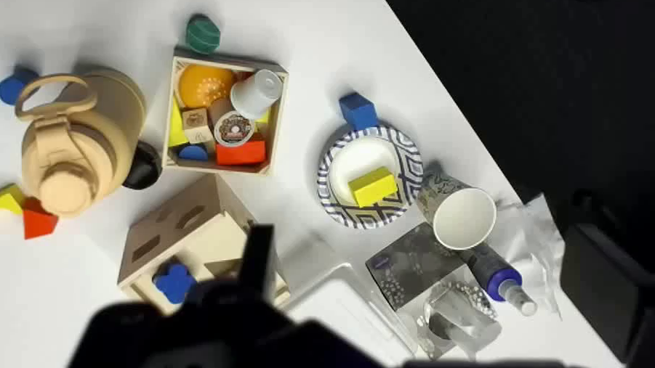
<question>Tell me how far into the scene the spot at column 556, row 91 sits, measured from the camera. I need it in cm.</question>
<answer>169.1</answer>
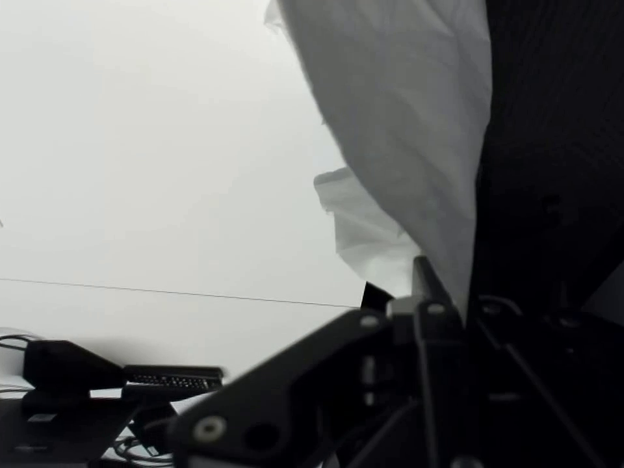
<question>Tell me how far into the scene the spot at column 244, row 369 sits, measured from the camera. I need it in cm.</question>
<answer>85.4</answer>
